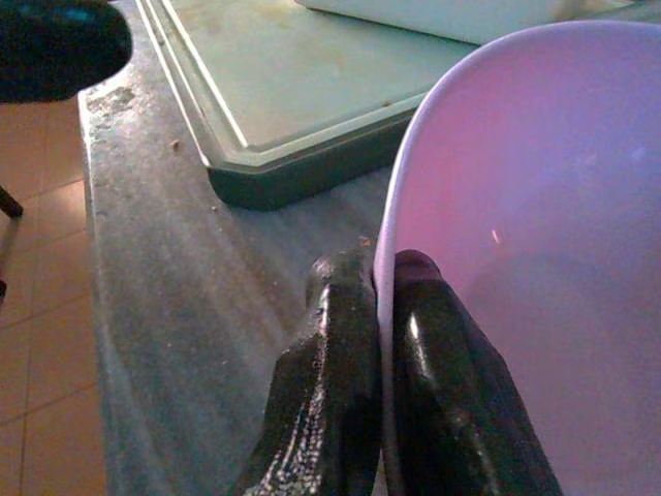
the spot at pixel <90, 153> compared to the spot at pixel <493, 218>, nearer - the spot at pixel <493, 218>
range offset the spot at pixel <290, 69> behind the spot at pixel <574, 361> - 11.3cm
nearer to lens (the spot at pixel <605, 178> / the spot at pixel <373, 30>) - the spot at pixel <605, 178>
depth of the spot at pixel <186, 415> - 14.5cm
